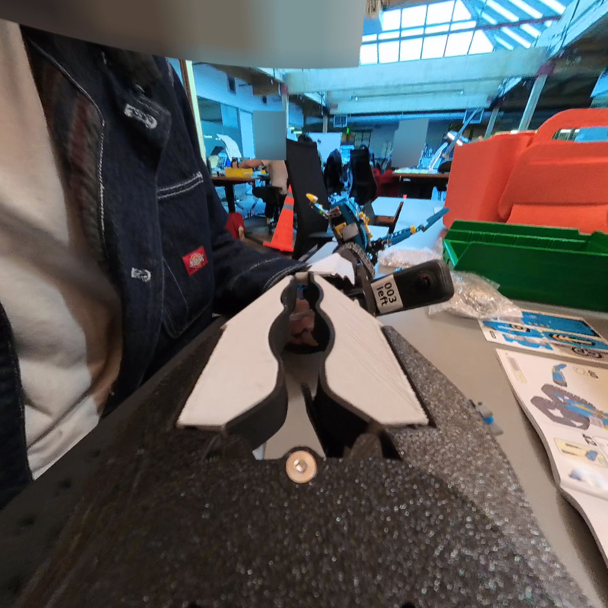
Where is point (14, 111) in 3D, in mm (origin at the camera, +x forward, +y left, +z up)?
(165, 187, 124)

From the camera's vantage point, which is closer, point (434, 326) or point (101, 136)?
point (101, 136)

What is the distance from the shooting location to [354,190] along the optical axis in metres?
3.250

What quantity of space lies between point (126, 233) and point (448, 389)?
0.815 ft

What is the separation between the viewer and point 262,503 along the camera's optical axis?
46 mm

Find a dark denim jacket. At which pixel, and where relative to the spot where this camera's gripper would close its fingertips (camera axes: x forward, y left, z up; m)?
(138, 197), offset (0.072, 0.145, 0.078)

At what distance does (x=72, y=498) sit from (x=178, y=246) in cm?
22.2

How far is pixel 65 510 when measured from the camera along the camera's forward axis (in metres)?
0.165

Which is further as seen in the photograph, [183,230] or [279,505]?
[183,230]

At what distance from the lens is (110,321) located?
258mm

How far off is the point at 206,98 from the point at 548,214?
6263mm

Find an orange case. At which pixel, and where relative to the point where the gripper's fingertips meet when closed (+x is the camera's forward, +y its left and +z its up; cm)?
[526,177], offset (40.1, -48.3, 25.9)

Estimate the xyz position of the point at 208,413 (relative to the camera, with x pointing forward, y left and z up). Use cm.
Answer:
(6.6, 2.5, -2.8)

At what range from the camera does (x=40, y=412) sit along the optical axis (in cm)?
22.5

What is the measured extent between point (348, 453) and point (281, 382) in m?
0.184

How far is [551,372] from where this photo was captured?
1.035 feet

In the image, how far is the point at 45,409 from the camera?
226 millimetres

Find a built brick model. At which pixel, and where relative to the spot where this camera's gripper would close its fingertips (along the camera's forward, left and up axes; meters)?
(352, 227), offset (0.356, -0.097, 0.138)

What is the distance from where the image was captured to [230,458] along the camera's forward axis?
0.056 m

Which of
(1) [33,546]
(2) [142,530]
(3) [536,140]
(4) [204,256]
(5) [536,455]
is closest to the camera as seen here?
(2) [142,530]

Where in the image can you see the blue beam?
[301, 288]

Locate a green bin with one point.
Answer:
[526,263]

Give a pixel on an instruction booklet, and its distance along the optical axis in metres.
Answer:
(559, 411), 0.262 metres
